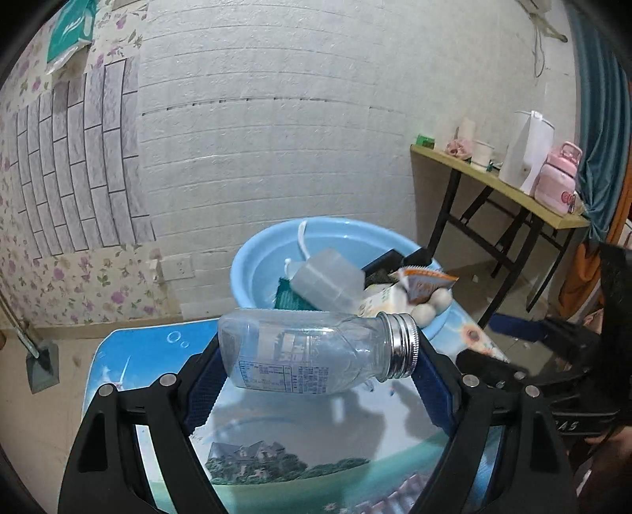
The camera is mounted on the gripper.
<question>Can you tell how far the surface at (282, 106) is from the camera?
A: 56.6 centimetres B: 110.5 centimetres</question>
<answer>A</answer>
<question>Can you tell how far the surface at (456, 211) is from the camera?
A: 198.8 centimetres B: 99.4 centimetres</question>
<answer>B</answer>
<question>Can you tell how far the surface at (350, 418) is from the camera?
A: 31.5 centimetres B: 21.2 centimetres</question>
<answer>B</answer>
